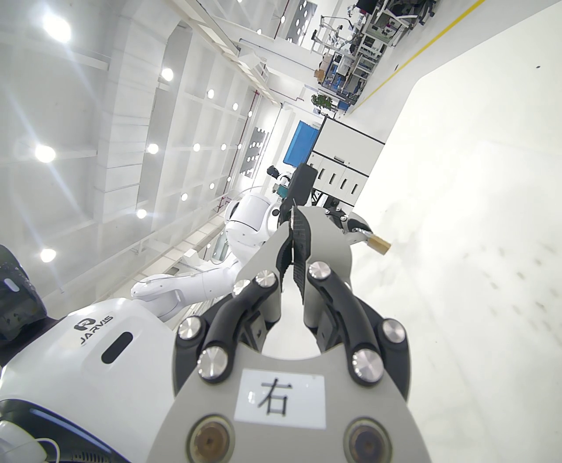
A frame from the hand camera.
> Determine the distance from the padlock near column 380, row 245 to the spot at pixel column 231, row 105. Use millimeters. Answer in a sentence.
In the real scene, the padlock near column 380, row 245 and the spot at pixel column 231, row 105 are separated by 6208 millimeters, point to point.
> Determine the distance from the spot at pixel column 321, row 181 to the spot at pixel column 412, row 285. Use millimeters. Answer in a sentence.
In the real scene, the spot at pixel column 321, row 181 and the spot at pixel column 412, row 285 are separated by 2021 millimeters, point to point.
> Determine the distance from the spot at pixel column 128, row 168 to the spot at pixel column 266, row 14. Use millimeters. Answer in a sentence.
In the real scene, the spot at pixel column 128, row 168 and the spot at pixel column 266, row 14 are separated by 5008 millimeters, point to point.
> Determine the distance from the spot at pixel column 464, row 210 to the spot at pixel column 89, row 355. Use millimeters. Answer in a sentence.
In the real scene, the spot at pixel column 464, row 210 and the spot at pixel column 89, row 355 are separated by 630 millimeters, point to point.
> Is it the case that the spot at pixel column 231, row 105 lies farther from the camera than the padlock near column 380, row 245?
Yes.
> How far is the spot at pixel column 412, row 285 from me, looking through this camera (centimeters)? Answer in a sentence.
The spot at pixel column 412, row 285 sits 29.4 centimeters from the camera.
